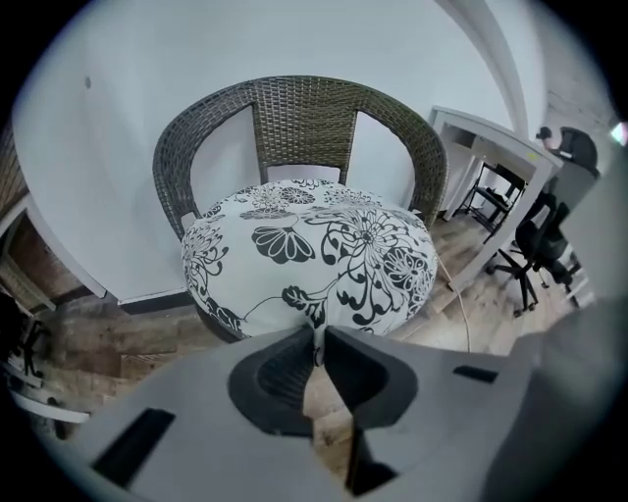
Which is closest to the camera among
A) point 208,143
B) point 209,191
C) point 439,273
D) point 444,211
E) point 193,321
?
point 208,143

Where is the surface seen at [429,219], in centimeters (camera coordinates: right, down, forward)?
(21.3, -6.0, 23.6)

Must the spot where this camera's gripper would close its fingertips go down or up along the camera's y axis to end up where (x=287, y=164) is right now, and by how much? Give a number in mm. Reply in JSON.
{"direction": "up", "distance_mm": 292}

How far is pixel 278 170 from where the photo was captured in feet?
1.232

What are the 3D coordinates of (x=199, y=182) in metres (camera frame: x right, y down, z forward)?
(-0.352, -0.206, 0.357)

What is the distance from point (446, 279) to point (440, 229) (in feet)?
1.766

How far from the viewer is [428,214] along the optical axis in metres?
0.237

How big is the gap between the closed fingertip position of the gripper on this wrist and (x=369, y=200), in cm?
27.2

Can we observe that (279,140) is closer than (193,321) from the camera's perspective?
Yes

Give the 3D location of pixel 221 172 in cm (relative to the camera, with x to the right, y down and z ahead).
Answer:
(-28.2, -23.6, 36.7)

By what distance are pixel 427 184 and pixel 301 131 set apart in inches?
12.96

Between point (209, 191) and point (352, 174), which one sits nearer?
point (209, 191)

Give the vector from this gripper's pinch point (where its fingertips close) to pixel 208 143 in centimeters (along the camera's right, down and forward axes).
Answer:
(-29.6, -34.2, 18.4)

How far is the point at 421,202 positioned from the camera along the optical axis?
25.3 centimetres

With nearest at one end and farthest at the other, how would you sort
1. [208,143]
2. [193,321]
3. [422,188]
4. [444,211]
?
1. [422,188]
2. [208,143]
3. [193,321]
4. [444,211]

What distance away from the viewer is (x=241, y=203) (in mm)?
247

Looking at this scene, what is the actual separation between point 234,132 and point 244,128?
1.22 inches

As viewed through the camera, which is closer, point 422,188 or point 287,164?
point 422,188

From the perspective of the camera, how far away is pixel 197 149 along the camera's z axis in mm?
221

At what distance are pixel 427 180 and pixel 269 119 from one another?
1.297 ft

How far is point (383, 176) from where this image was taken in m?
0.635

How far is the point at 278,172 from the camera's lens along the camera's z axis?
0.378 m

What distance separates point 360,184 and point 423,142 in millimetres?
405

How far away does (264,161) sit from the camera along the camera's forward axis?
0.346 meters

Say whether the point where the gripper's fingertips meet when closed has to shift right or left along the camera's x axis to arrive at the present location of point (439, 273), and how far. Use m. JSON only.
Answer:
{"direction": "right", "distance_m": 0.686}

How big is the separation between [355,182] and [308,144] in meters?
0.330

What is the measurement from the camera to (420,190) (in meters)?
0.256
